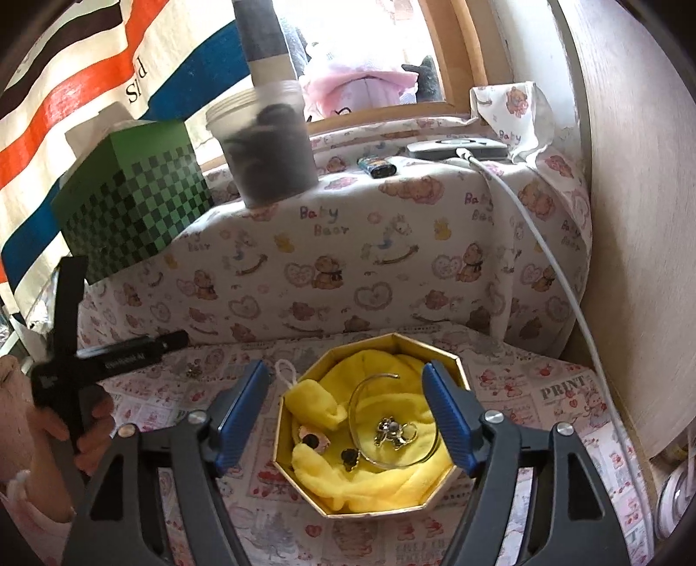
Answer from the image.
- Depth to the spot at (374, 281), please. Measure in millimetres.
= 237
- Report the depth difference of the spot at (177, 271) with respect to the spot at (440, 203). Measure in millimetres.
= 51
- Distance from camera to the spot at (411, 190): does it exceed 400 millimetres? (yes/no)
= no
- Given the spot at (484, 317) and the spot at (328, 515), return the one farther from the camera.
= spot at (484, 317)
